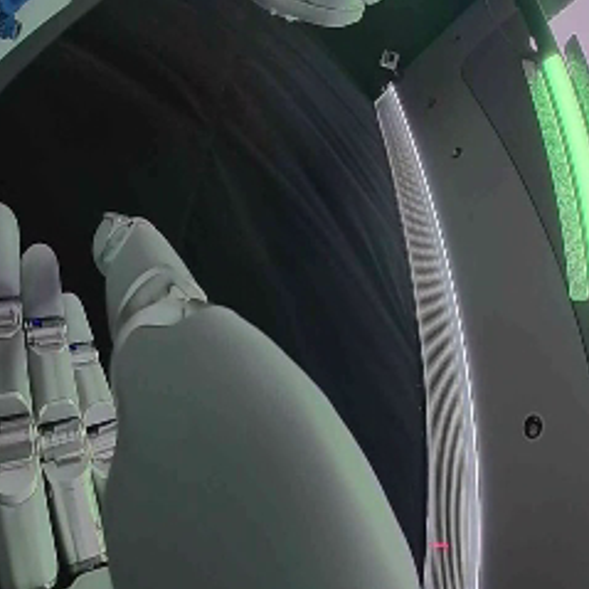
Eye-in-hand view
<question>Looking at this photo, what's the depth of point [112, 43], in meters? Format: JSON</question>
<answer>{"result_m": 0.788}</answer>
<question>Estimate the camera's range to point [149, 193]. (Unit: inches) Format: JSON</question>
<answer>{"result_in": 25.9}</answer>
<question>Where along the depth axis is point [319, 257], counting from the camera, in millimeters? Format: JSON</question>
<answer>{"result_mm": 1143}</answer>
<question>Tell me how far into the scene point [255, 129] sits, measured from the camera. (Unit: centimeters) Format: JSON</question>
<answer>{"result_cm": 116.7}</answer>
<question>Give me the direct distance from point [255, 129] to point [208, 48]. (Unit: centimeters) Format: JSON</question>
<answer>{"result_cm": 37.3}</answer>
